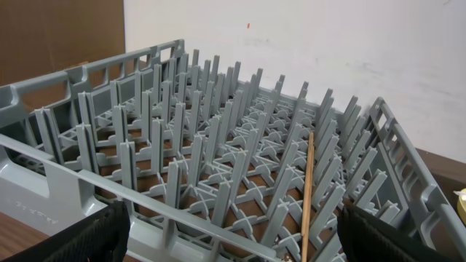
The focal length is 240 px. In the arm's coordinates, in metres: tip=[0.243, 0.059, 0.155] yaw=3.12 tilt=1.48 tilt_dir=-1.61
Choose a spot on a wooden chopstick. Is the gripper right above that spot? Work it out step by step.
Wooden chopstick: pixel (309, 167)
Spot straight below the gripper: below the picture
Offset right in the picture ≈ 0.148 m
Offset up in the picture ≈ 0.224 m
Picture right, in the arm's axes = (cos(yaw), sin(yaw)) = (cos(3.12), sin(3.12)) = (-1.000, 0.022)
Picture up, in the arm's axes = (-sin(yaw), cos(yaw)) = (-0.022, -1.000)
Move = offset right * picture right + offset up * picture up = 0.148 * (-1.000, 0.022) + 0.224 * (-0.022, -1.000) = (-0.153, -0.221) m
New position = tip + move = (0.243, 0.059) + (-0.153, -0.221) = (0.090, -0.162) m
Length of the move = sqrt((-0.153)^2 + (-0.221)^2) = 0.269 m
Lined up (within 0.02 m)? 0.269 >= 0.02, so no
